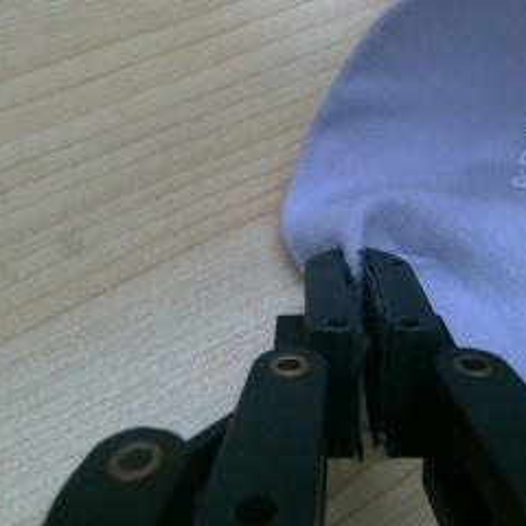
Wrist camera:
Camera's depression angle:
68°
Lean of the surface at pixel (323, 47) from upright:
90°
